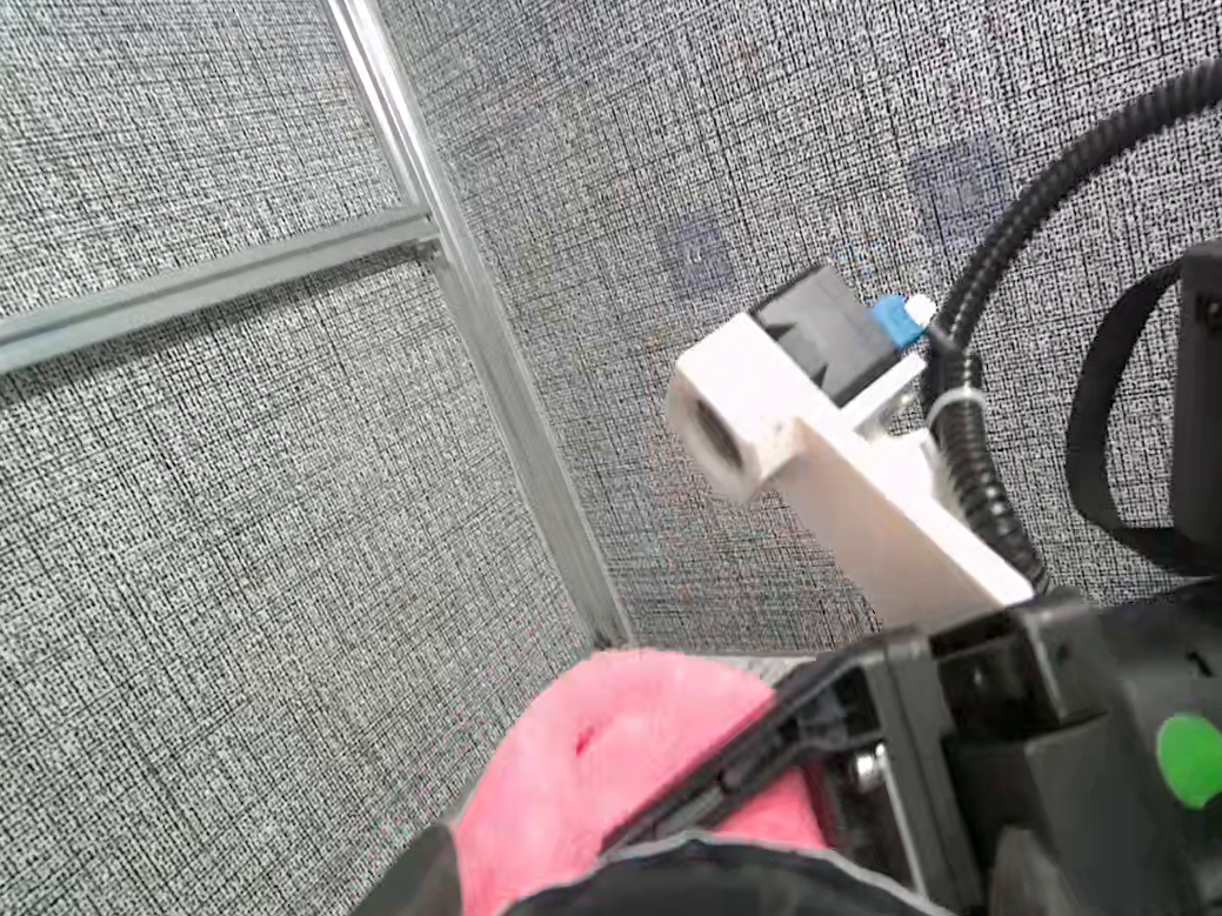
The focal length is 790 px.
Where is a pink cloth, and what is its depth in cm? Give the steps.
Position in the image: (618, 727)
Opposite edges: (525, 713), (625, 818)
Size in the image = √((625 − 525)² + (818 − 713)²) = 145 px
Actual size ≈ 2.7 cm
Depth = focal length × actual size / size in the image = 790 × 2.7 / 145 = 14.7 cm
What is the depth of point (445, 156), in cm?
77.9
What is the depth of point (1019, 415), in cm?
61.8
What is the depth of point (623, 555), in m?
0.873
